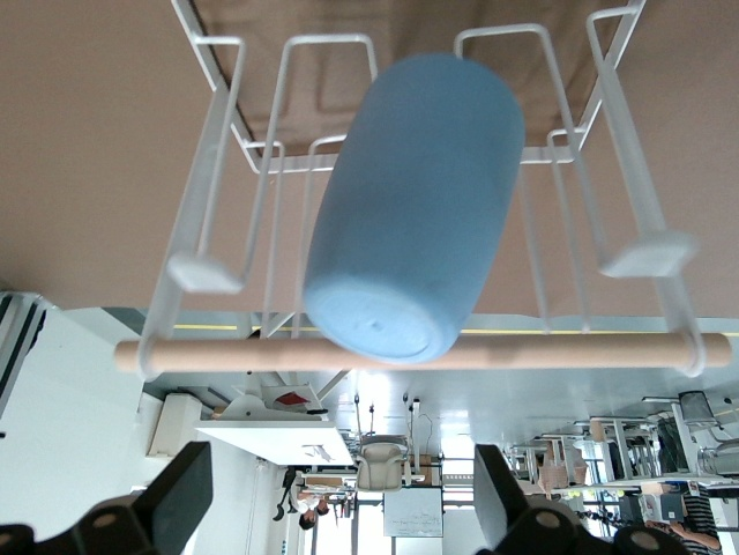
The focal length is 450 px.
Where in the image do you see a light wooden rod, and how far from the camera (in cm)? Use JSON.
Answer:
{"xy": [554, 352], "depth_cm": 18.1}

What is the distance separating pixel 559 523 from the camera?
102 mm

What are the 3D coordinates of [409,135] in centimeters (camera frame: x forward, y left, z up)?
(14.3, -1.2, 4.7)

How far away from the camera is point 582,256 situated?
1.472ft

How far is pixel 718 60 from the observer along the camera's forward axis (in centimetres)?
25.1

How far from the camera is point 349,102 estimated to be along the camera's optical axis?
28.2cm

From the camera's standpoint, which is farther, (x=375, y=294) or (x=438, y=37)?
(x=438, y=37)

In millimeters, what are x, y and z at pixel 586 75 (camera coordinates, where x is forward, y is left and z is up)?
(261, -125, 122)

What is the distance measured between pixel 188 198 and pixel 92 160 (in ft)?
0.581

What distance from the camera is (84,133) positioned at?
31.2 centimetres

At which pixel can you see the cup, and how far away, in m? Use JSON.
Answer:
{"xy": [410, 213], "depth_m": 0.132}

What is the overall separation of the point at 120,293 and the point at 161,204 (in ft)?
0.722

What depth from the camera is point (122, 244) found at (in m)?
0.445

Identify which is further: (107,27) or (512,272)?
(512,272)

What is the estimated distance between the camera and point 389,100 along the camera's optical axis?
15.4 centimetres

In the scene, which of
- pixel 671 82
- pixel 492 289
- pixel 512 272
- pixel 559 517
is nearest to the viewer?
pixel 559 517

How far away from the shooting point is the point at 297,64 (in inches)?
10.15

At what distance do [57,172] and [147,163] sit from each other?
0.079 metres

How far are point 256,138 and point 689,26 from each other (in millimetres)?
262
